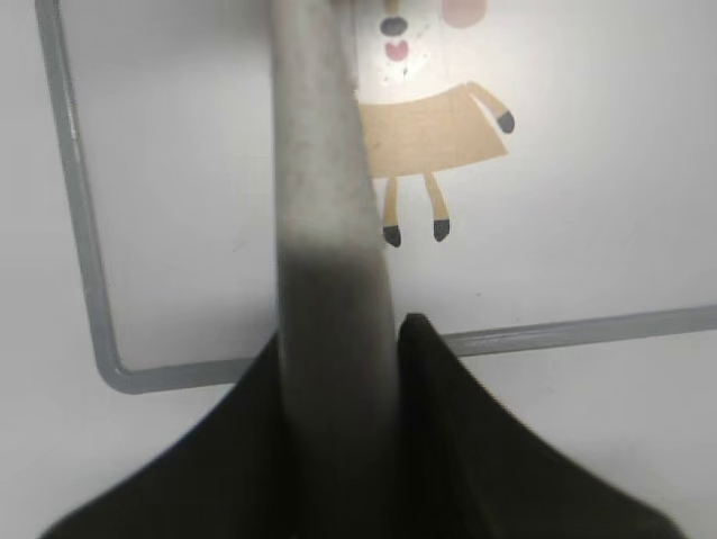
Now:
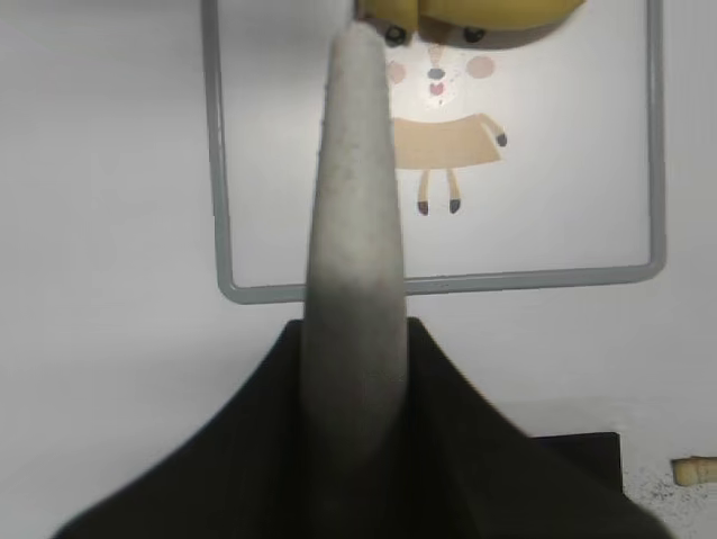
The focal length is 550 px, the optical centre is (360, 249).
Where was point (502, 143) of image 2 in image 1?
[507, 127]
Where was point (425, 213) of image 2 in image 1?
[396, 243]
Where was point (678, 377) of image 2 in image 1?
out of view
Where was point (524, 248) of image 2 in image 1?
[551, 286]
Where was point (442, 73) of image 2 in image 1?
[403, 25]
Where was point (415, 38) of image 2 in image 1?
out of view
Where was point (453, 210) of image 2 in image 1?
[439, 237]
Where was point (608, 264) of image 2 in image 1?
[686, 304]
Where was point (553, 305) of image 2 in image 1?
[602, 367]
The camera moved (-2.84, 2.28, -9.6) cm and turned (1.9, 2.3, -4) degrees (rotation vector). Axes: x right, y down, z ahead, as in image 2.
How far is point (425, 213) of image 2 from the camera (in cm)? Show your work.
In image 1: (396, 243)
Lens distortion: small
Corrected for the turn = (396, 243) rotated by (-1.9, -2.3, 4) degrees = (374, 263)
Parallax in x = 374 − 425 = -51 px
Pixels from centre = 374 − 360 = 14 px
Depth = (focal length × move right − pixels from centre × move ahead) ÷ parallax = (550 × (-2.84) − 14 × (-9.6)) ÷ (-51) = (-1562 − (-134.4)) ÷ (-51) = -1427.6 ÷ (-51) = 28.0 cm
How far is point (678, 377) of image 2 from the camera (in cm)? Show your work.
In image 1: out of view, so can't triangulate
Estimated depth ≈ 28.6 cm
